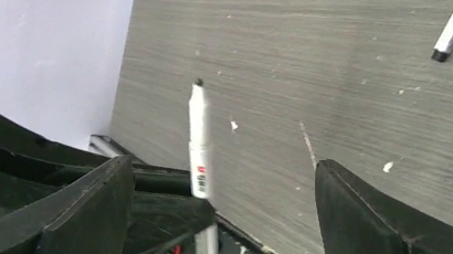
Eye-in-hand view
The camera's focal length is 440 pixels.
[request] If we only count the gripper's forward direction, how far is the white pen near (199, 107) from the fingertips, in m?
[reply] 0.029 meters more.
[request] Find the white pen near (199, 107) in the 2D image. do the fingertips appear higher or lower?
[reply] The fingertips are lower in the 2D image.
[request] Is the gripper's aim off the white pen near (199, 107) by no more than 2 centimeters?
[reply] Yes
